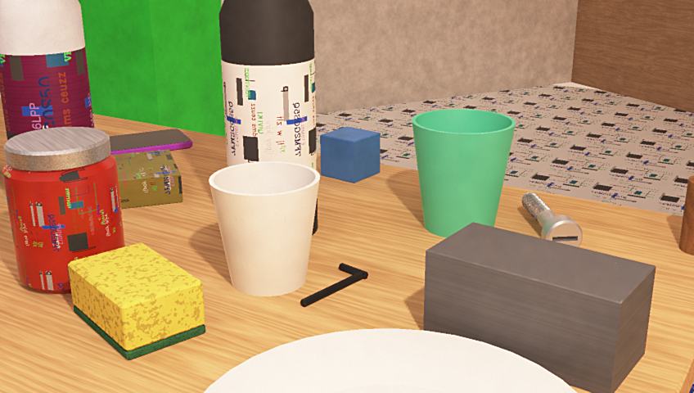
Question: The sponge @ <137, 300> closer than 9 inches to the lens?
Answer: no

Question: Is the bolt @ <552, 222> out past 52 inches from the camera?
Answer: no

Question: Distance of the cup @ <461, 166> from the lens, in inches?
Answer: 25.9 inches

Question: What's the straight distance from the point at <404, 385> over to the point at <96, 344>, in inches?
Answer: 8.0 inches

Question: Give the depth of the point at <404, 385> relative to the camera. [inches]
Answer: 18.5 inches

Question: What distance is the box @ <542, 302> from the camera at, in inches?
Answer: 18.6 inches

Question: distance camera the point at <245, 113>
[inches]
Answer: 25.5 inches

